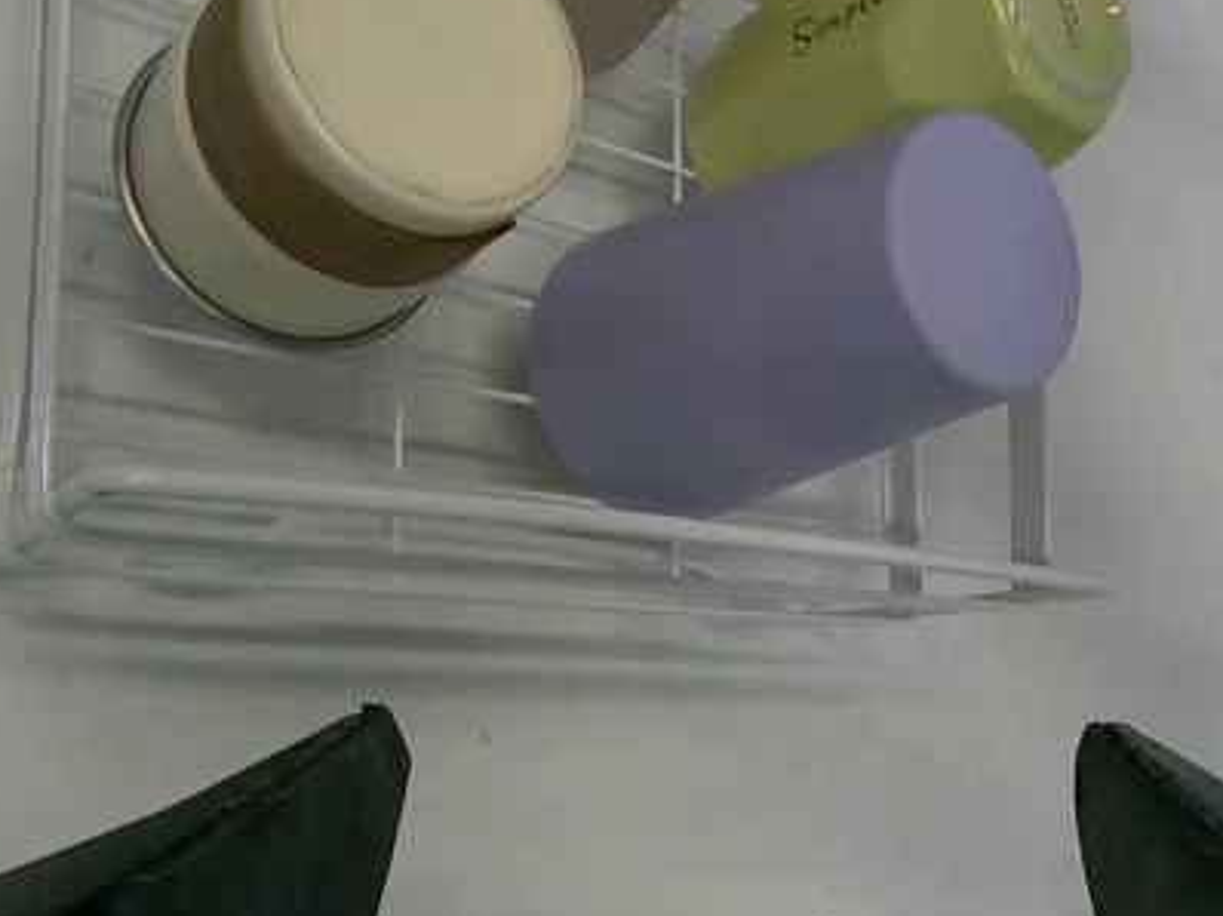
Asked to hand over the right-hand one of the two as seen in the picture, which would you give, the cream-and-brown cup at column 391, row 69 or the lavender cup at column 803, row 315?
the lavender cup
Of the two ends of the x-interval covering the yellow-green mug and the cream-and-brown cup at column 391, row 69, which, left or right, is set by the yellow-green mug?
right
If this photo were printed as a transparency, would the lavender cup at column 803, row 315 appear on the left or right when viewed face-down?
left
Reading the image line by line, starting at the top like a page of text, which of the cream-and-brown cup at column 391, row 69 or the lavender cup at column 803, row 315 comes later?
the lavender cup
